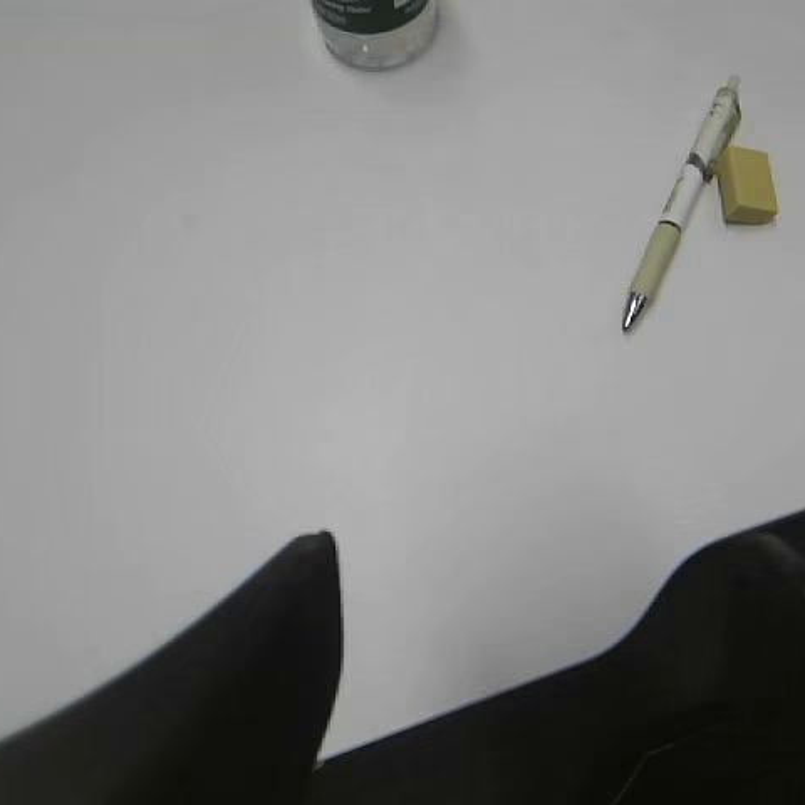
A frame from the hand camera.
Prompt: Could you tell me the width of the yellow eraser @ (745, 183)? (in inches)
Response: 0.9 in.

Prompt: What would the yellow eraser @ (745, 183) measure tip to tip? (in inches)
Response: 1.4 in.

